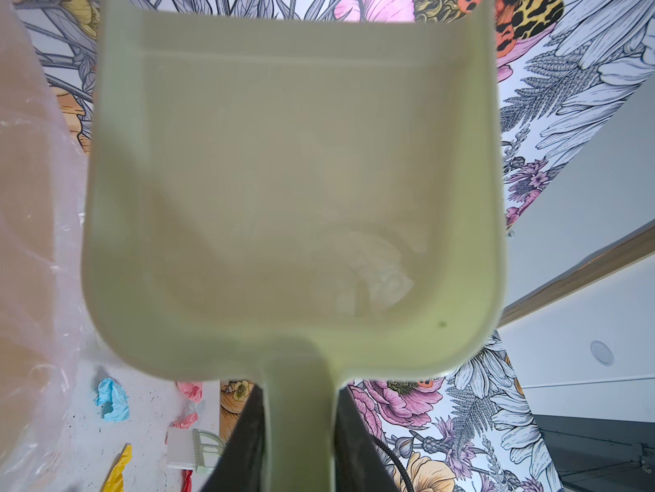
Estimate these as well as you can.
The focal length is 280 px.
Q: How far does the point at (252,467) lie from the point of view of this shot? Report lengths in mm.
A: About 68 millimetres.
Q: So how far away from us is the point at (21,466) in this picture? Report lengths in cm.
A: About 8.7 centimetres.
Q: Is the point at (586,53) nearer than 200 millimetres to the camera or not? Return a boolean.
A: False
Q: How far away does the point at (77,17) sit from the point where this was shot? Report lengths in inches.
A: About 9.2 inches.
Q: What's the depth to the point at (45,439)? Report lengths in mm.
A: About 98 millimetres.
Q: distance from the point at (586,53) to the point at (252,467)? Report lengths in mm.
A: About 581 millimetres.
